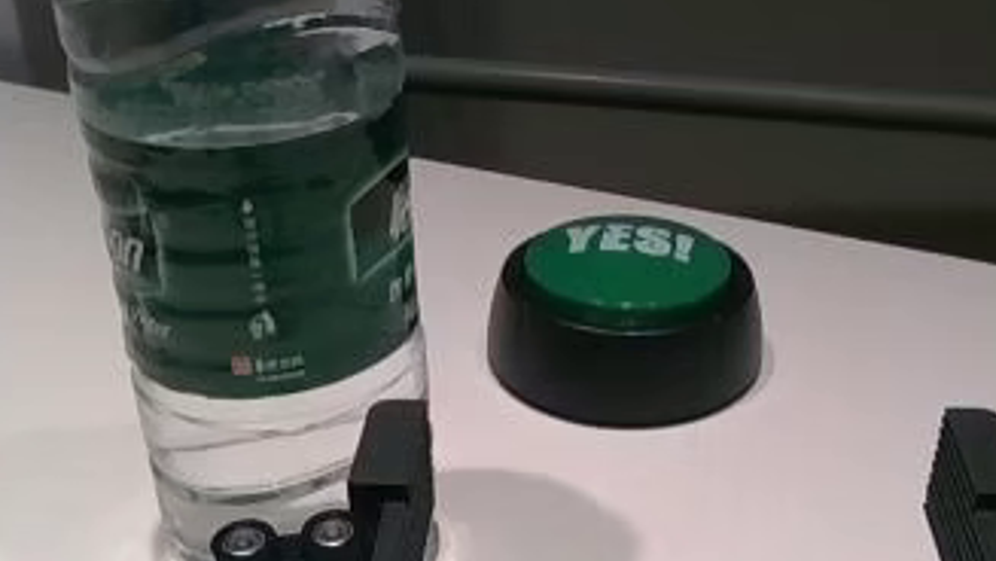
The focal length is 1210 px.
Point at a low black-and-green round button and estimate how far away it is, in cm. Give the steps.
Position in the image: (628, 315)
Endpoints: (491, 309), (759, 331)
Apparent span = sqrt((759 - 491)^2 + (331 - 309)^2) = 269 px
True span: about 8.2 cm
Depth = focal length * true span / apparent span = 1210 * 8.2 / 269 = 36.9 cm
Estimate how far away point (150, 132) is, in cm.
21.1
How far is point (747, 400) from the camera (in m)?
0.37
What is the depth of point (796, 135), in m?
0.96
